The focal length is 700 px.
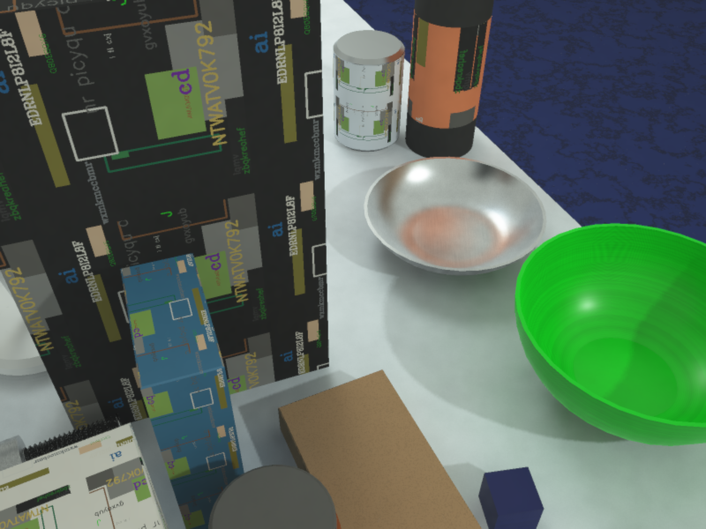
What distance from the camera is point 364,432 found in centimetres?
48.2

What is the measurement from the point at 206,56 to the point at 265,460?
28.2 centimetres

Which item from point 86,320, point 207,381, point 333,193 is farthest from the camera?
point 333,193

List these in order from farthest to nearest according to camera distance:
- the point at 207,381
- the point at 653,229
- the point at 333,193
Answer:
the point at 333,193, the point at 653,229, the point at 207,381

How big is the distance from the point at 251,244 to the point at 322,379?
0.151m

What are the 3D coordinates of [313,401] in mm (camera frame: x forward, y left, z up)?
(500, 28, -97)

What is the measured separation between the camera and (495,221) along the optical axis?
2.237ft

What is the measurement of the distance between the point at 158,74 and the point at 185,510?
23.7 centimetres

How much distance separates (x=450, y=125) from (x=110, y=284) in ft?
1.402

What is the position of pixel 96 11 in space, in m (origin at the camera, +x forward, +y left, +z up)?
(0.321, 0.117, 0.116)

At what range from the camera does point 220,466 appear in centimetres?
37.7

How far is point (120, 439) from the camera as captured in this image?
317mm

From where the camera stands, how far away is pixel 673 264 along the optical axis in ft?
1.867

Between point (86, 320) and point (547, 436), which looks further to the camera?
point (547, 436)

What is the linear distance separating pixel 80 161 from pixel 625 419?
0.355 metres

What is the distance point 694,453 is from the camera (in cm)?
50.4

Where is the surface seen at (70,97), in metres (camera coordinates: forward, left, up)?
(0.343, 0.138, 0.081)

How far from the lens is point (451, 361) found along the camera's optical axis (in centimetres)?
56.3

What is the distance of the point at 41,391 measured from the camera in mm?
539

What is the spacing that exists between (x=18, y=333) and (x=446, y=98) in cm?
45.1

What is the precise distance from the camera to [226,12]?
343mm

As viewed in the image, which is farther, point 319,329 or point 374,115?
point 374,115

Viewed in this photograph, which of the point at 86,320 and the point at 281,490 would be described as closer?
the point at 281,490
